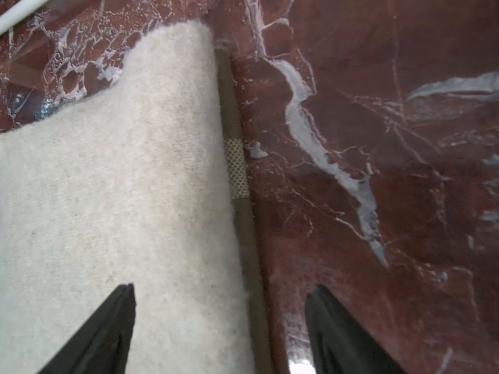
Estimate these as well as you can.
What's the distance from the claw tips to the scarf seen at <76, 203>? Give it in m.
0.145 m.
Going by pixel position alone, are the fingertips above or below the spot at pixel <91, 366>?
Above.
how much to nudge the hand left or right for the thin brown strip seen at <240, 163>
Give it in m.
Right: 0.011 m.
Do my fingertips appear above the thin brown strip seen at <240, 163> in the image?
No.
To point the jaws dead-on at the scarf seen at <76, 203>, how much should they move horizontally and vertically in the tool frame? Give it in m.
Left: 0.107 m / down: 0.031 m.
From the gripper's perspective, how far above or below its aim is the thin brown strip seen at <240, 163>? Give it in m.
Up: 0.015 m.
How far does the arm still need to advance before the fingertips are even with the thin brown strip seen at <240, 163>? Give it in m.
0.068 m.
